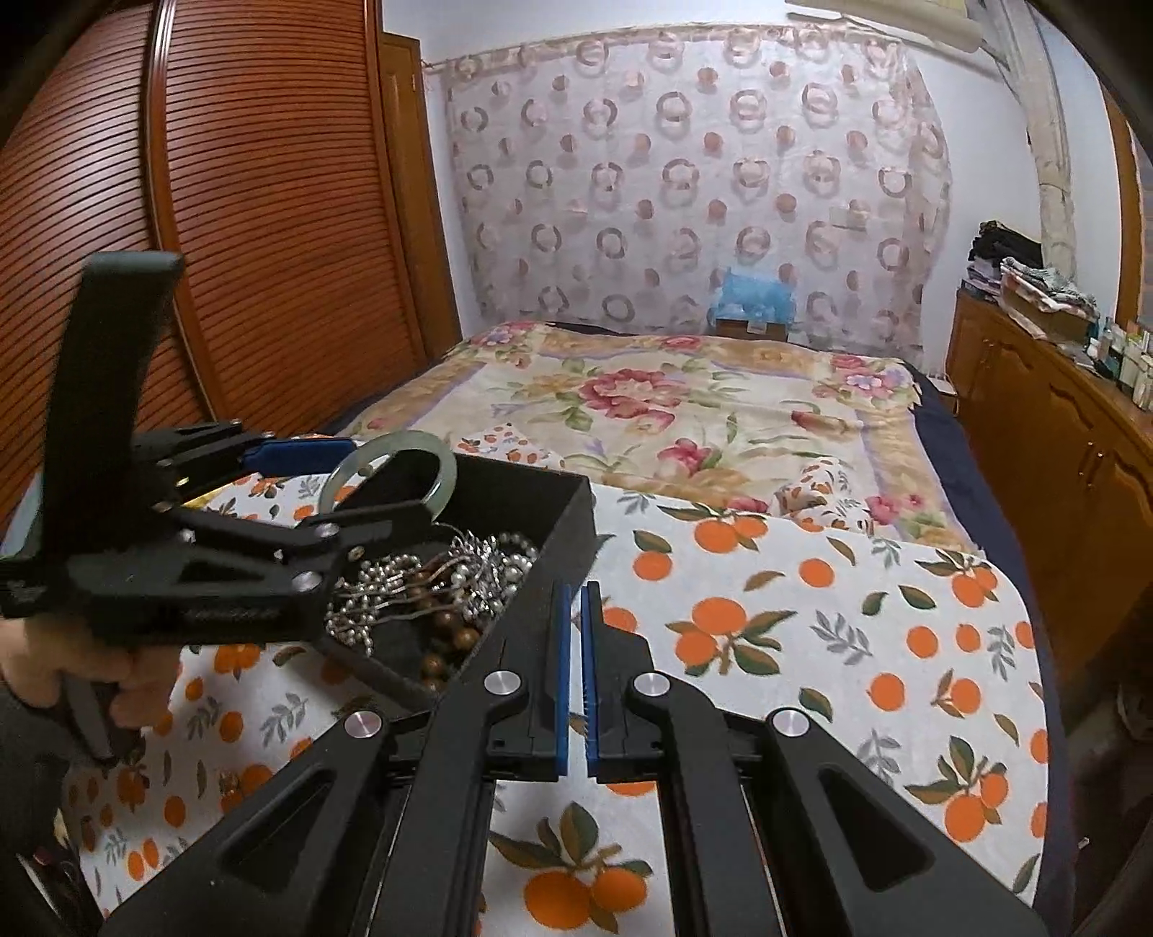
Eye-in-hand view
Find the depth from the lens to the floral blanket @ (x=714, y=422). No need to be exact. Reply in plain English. By my estimate, the floral blanket @ (x=714, y=422) is 0.90 m from the camera.
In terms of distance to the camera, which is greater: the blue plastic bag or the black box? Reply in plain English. Between the blue plastic bag and the black box, the greater distance from the camera belongs to the blue plastic bag.
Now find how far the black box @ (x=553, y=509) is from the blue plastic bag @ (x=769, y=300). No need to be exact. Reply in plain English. Straight-line distance, the blue plastic bag @ (x=769, y=300) to the black box @ (x=553, y=509): 1.82 m.
